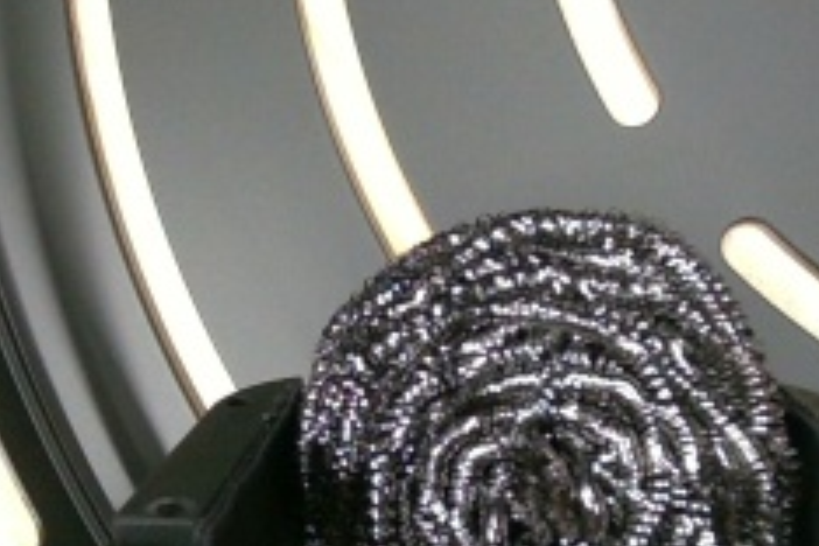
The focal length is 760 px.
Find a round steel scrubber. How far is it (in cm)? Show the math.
Location: (551, 456)
Opposite edges: (306, 476), (793, 462)
Size in pixels = sqrt((793 - 306)^2 + (476 - 462)^2) = 487 px
Actual size: about 4.6 cm
Distance = focal length * actual size / size in pixels = 760 * 4.6 / 487 = 7.2 cm
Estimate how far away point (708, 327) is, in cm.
7.0
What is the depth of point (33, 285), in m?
0.13
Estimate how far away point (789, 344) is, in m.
0.12
